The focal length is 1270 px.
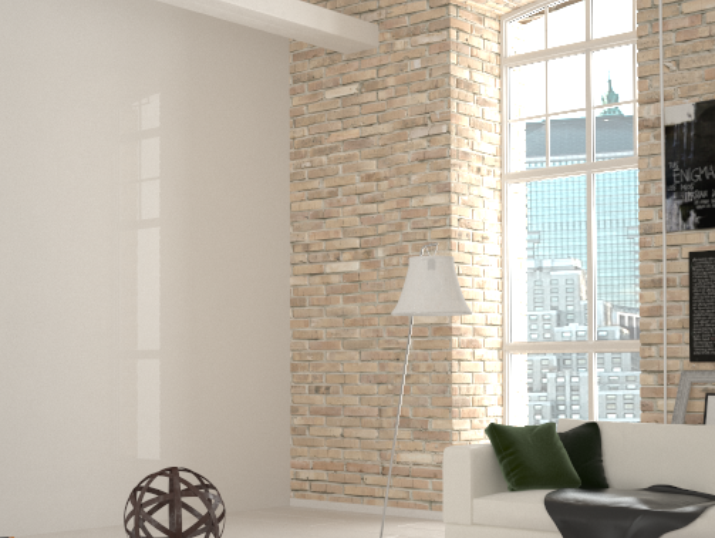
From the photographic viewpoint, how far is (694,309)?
26.1ft

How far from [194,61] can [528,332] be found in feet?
10.4

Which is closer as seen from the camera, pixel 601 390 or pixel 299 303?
pixel 601 390

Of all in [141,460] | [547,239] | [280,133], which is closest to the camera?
[141,460]

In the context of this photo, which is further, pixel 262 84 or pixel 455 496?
pixel 262 84

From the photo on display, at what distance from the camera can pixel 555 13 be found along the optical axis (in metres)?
9.54

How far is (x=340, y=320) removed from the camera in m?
9.75

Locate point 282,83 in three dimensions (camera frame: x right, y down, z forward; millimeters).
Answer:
(-607, -1471, 10165)

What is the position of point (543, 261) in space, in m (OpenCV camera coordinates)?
(1.36, -0.05, 9.46)

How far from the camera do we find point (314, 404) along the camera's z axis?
988cm

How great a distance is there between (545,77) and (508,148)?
1.90 feet

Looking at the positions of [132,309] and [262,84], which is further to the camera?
[262,84]

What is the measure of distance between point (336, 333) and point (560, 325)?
5.56 feet

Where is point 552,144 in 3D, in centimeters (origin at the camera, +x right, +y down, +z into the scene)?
(141, -90, 949)

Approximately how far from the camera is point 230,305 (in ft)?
31.4

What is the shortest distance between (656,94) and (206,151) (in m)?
3.25

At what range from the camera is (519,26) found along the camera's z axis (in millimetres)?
9730

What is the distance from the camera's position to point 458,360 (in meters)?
9.15

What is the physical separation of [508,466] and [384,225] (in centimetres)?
339

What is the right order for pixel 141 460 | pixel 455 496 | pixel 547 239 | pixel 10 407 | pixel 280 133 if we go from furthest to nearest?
pixel 280 133 > pixel 547 239 > pixel 141 460 > pixel 10 407 > pixel 455 496

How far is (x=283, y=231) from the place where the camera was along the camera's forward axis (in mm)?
10080

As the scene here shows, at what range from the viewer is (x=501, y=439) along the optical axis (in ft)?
21.5

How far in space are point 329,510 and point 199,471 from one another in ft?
3.55
